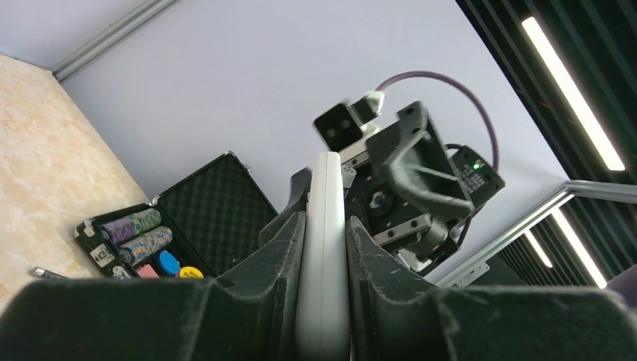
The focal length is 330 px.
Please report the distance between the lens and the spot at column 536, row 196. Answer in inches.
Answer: 35.9 inches
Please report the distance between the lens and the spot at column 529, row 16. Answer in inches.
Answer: 80.5 inches
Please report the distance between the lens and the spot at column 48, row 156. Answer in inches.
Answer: 21.9 inches
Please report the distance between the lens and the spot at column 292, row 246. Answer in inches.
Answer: 4.1 inches
